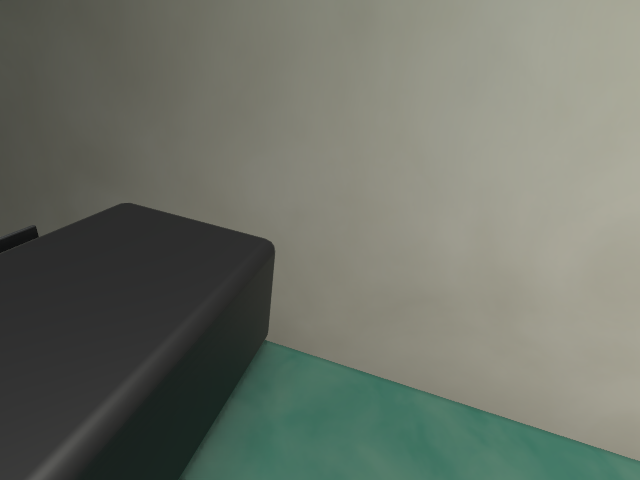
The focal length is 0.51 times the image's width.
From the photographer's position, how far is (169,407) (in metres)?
0.157

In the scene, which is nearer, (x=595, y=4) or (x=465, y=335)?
(x=595, y=4)

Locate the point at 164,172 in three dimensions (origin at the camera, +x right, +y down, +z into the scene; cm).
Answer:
(-37.1, -16.1, 80.8)

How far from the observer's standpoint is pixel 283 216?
76.9cm

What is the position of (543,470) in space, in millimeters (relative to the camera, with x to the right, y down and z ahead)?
(151, 156, 229)

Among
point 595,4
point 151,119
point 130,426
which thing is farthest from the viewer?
point 151,119

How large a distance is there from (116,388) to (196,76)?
2.297 ft

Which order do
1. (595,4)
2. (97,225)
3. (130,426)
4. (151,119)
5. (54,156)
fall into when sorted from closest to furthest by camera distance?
(130,426)
(97,225)
(595,4)
(151,119)
(54,156)

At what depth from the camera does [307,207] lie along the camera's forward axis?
2.436ft

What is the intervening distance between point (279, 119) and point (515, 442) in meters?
0.622

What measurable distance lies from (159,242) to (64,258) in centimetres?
5.2

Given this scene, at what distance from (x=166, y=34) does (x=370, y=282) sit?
664 mm

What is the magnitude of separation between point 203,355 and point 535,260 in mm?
677

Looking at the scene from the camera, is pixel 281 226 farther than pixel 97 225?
Yes

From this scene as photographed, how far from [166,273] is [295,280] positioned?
64.2 centimetres

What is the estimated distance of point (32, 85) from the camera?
0.807m

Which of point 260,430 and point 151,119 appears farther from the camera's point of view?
point 151,119

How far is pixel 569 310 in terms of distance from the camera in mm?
679

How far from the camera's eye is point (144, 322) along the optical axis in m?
0.163

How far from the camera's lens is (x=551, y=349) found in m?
0.725

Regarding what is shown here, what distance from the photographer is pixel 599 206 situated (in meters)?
0.587

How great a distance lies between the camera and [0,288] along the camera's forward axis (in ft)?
0.557

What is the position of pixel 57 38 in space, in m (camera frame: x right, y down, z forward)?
(-0.571, -0.439, 0.737)
